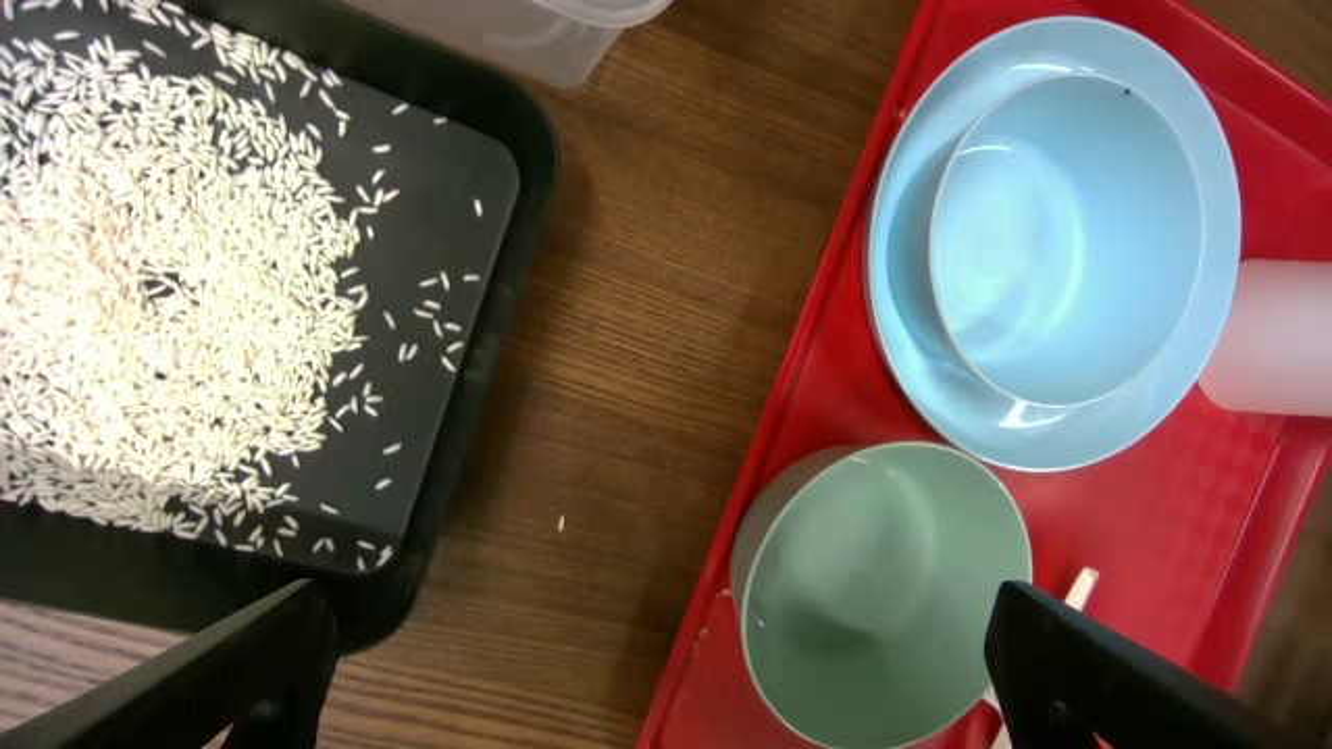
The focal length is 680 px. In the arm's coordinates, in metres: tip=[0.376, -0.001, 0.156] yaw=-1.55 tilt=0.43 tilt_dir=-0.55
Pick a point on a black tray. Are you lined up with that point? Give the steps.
Black tray: pixel (150, 579)
Spot straight below the gripper: (558, 423)
Gap right in the picture ≈ -0.130 m
Gap up in the picture ≈ -0.043 m
Picture right, in the arm's axes = (cos(yaw), sin(yaw)) = (cos(-1.55), sin(-1.55)) = (0.021, -1.000)
Picture up, in the arm's axes = (-sin(yaw), cos(yaw)) = (1.000, 0.021)
Move = gap right × picture right + gap up × picture up = -0.130 × (0.021, -1.000) + (-0.043) × (1.000, 0.021) = (-0.046, 0.129) m
Goal = tip + move = (0.376, -0.001) + (-0.046, 0.129) = (0.330, 0.128) m
Length of the move = √((-0.046)² + 0.129²) = 0.137 m
Lined up (within 0.02 m)? 0.137 ≥ 0.02, so no
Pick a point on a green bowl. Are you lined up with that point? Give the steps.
Green bowl: pixel (881, 541)
Spot straight below the gripper: (558, 423)
Gap right in the picture ≈ 0.138 m
Gap up in the picture ≈ -0.055 m
Picture right, in the arm's axes = (cos(yaw), sin(yaw)) = (cos(-1.55), sin(-1.55)) = (0.021, -1.000)
Picture up, in the arm's axes = (-sin(yaw), cos(yaw)) = (1.000, 0.021)
Move = gap right × picture right + gap up × picture up = 0.138 × (0.021, -1.000) + (-0.055) × (1.000, 0.021) = (-0.052, -0.139) m
Goal = tip + move = (0.376, -0.001) + (-0.052, -0.139) = (0.324, -0.140) m
Length of the move = √((-0.052)² + (-0.139)²) = 0.148 m
Lined up (within 0.02 m)? 0.148 ≥ 0.02, so no
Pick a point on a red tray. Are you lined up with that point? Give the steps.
Red tray: pixel (1176, 517)
Spot straight below the gripper: (558, 423)
Gap right in the picture ≈ 0.308 m
Gap up in the picture ≈ -0.056 m
Picture right, in the arm's axes = (cos(yaw), sin(yaw)) = (cos(-1.55), sin(-1.55)) = (0.021, -1.000)
Picture up, in the arm's axes = (-sin(yaw), cos(yaw)) = (1.000, 0.021)
Move = gap right × picture right + gap up × picture up = 0.308 × (0.021, -1.000) + (-0.056) × (1.000, 0.021) = (-0.050, -0.309) m
Goal = tip + move = (0.376, -0.001) + (-0.050, -0.309) = (0.326, -0.310) m
Length of the move = √((-0.050)² + (-0.309)²) = 0.313 m
Lined up (within 0.02 m)? 0.313 ≥ 0.02, so no
